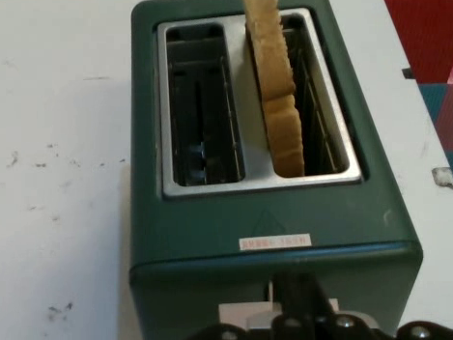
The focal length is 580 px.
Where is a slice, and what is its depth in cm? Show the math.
Pixel: (273, 77)
Edge pixels: (257, 77), (291, 71)
Size in the image = √((291 - 257)² + (77 - 71)²) = 35 px
Physical size ≈ 1.5 cm
Depth = focal length · physical size / size in the image = 580 · 1.5 / 35 = 24.9 cm
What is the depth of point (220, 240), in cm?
24.2
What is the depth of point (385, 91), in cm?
52.0
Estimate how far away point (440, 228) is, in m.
0.426
